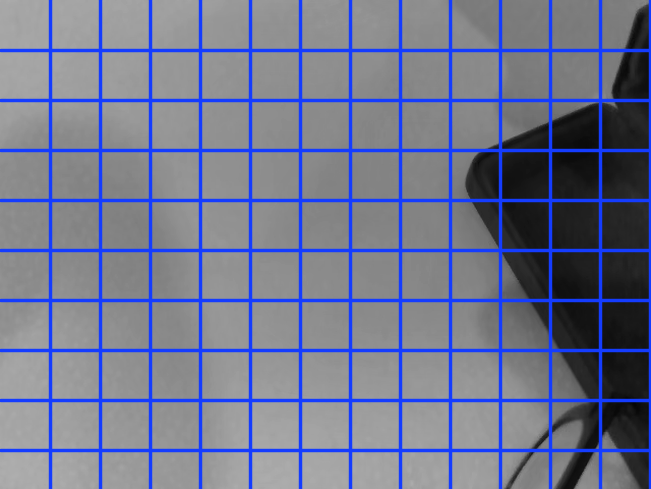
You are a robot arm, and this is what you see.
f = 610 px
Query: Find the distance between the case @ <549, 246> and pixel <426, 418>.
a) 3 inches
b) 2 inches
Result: a) 3 inches
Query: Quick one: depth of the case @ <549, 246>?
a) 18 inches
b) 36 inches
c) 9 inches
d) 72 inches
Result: c) 9 inches
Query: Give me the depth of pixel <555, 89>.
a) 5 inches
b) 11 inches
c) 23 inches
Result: b) 11 inches
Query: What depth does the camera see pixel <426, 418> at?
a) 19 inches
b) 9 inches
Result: b) 9 inches
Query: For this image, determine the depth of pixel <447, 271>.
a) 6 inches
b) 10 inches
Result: b) 10 inches
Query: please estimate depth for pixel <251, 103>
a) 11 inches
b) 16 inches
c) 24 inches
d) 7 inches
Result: a) 11 inches
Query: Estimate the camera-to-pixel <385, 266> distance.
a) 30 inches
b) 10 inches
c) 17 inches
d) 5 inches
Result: b) 10 inches
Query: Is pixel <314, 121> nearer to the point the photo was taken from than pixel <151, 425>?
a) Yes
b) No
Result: b) No
